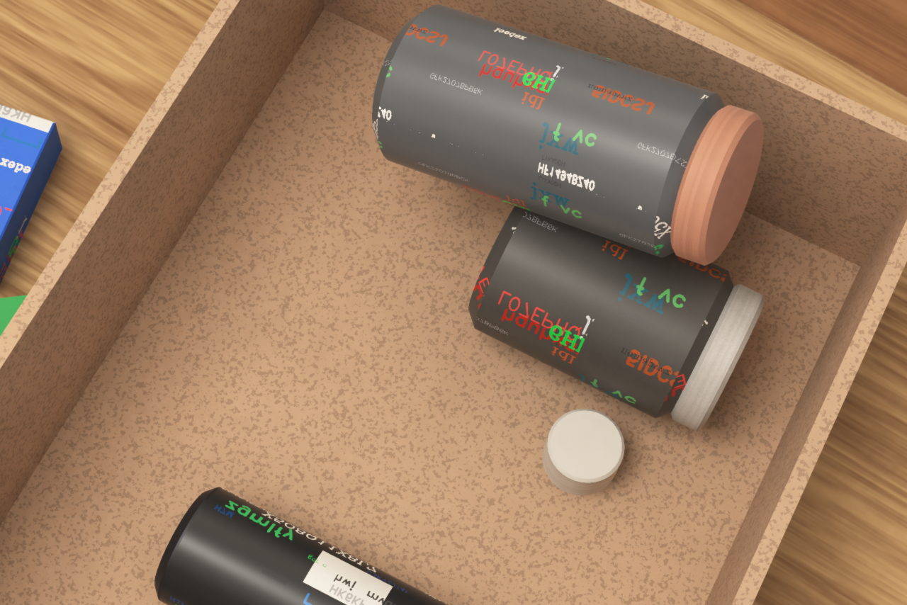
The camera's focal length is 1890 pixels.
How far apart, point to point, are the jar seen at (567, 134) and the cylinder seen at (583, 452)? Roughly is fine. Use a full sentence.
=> The distance of the jar seen at (567, 134) from the cylinder seen at (583, 452) is about 149 mm.
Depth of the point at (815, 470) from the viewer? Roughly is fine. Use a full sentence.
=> In this image, the depth of the point at (815, 470) is roughly 855 mm.
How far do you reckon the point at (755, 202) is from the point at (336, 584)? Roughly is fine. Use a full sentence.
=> As the crow flies, the point at (755, 202) to the point at (336, 584) is 276 mm.
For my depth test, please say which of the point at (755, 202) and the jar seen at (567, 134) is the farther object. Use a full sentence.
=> Given the point at (755, 202) and the jar seen at (567, 134), the farther one from the lens is the point at (755, 202).
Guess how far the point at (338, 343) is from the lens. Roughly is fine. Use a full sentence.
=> Along the camera's viewing axis, the point at (338, 343) is 859 mm out.
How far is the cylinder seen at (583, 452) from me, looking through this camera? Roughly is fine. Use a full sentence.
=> The image puts the cylinder seen at (583, 452) at a depth of 824 mm.
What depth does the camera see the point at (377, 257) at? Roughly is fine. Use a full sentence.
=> The scene depth at the point at (377, 257) is 876 mm.
